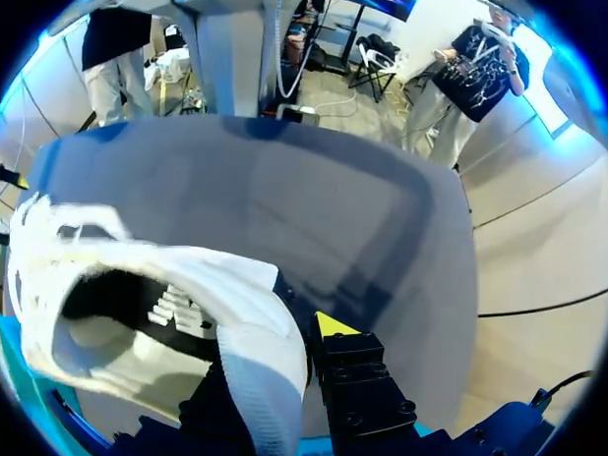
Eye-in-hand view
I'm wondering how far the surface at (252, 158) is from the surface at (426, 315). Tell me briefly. I get 47.2 cm.
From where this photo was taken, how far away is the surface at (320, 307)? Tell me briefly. It's roughly 31.4 cm from the lens.
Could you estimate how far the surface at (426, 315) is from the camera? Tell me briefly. I'd say 34.7 cm.
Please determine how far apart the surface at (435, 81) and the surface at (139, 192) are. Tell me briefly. Roughly 156.9 cm in a straight line.
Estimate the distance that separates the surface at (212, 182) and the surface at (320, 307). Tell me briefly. Roughly 28.6 cm in a straight line.
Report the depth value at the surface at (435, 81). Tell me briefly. The camera is 88.0 cm from the surface at (435, 81).
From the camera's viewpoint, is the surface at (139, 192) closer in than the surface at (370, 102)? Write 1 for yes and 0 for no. 1
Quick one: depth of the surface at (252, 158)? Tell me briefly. The surface at (252, 158) sits about 37.7 cm away.
